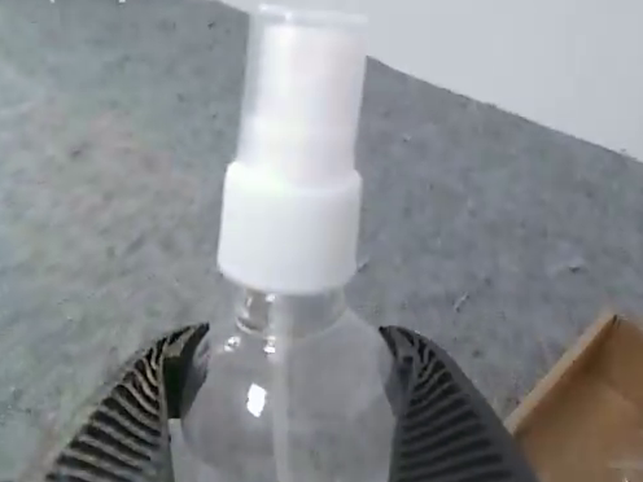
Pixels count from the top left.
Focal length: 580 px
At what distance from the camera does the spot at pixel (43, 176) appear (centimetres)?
40.8 cm
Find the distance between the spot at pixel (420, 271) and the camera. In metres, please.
0.357 m
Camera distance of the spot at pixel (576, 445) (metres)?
0.290 m
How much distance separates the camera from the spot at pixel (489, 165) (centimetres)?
41.5 cm
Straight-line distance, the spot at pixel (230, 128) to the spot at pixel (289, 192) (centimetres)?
36.5 cm
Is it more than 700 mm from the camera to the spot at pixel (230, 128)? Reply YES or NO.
NO
